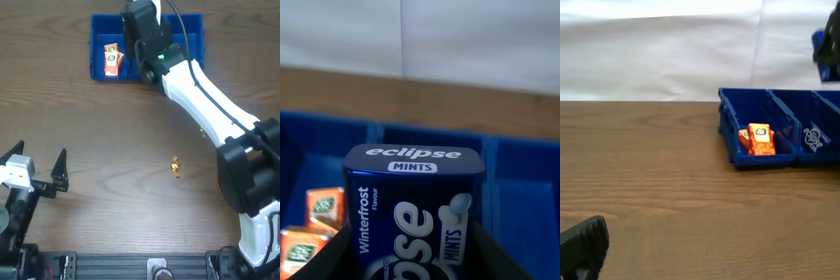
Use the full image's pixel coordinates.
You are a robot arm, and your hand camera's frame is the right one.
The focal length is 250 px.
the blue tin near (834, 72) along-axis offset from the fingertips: 11.0 inches
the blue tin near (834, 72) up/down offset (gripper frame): 0.2 inches up
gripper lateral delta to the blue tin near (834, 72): 5.1 inches right
